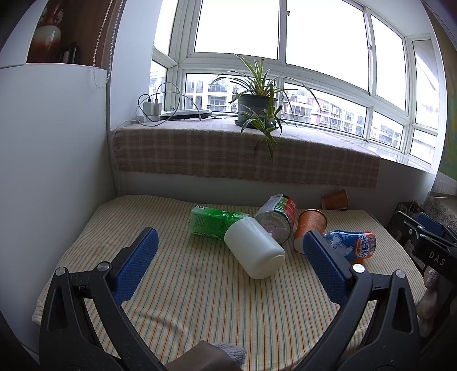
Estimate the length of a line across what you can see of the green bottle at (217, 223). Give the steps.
True span ~ 5.6 cm
Edges: (215, 237), (220, 210)
Span in pixels = sqrt((220 - 215)**2 + (237 - 210)**2) = 27 px
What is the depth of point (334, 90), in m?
1.039
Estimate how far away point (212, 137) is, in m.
0.455
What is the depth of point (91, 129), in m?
0.361
